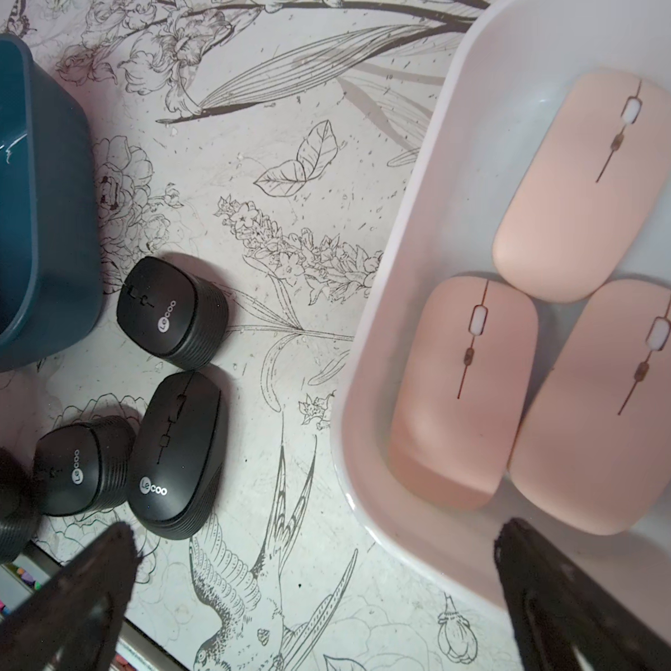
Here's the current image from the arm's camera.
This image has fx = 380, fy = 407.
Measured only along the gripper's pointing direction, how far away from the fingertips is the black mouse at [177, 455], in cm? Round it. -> 11 cm
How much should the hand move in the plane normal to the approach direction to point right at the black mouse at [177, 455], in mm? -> 85 mm to the left / 78 mm down
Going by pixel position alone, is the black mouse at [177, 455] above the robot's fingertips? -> yes
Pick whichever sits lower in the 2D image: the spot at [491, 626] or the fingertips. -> the spot at [491, 626]
